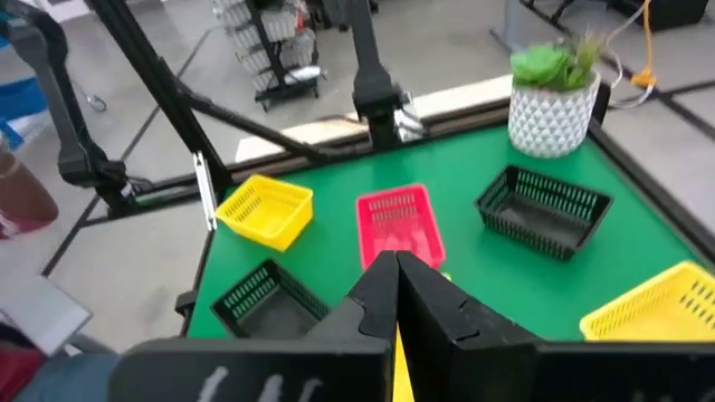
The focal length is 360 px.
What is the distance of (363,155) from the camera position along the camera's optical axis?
725 millimetres

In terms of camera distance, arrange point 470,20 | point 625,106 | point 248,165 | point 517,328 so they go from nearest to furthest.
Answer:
1. point 517,328
2. point 248,165
3. point 625,106
4. point 470,20

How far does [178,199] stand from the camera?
77.4 cm

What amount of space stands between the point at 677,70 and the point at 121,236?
3.142 meters

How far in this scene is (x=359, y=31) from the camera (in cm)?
61.8

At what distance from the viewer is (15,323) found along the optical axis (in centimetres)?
72.9

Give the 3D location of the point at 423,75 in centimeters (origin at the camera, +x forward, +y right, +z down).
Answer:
(251.8, 44.4, -88.9)

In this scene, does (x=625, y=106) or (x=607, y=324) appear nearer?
(x=607, y=324)

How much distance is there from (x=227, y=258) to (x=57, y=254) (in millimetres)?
2039

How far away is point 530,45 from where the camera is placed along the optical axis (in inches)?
97.71

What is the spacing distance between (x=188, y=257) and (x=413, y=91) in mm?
1687

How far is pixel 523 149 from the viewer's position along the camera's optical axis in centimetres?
63.1

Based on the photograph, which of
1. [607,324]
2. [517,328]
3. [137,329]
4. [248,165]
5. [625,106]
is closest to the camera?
[517,328]

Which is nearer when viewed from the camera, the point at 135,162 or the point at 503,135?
the point at 503,135

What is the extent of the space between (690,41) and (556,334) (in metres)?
2.549

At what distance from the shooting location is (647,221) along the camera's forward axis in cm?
49.3

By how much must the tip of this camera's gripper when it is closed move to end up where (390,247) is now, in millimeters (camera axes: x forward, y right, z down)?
(451, 36, 50)

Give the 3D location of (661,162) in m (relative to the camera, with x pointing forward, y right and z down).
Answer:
(1.512, 1.271, -0.172)

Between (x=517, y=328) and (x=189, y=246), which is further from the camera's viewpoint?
(x=189, y=246)

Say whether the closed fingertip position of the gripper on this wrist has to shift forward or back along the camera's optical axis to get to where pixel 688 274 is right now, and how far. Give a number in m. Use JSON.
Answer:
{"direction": "forward", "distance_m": 0.275}

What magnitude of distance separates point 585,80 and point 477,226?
271 millimetres

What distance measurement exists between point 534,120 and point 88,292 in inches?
81.81

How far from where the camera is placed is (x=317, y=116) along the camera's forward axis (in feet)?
7.976

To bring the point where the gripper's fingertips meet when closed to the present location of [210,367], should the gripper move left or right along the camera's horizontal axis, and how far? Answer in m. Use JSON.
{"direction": "left", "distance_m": 0.025}

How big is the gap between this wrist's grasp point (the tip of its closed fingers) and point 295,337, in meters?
0.428

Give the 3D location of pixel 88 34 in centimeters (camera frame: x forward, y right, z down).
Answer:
(500.0, -377.8, -235.6)

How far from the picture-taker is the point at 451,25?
2962mm
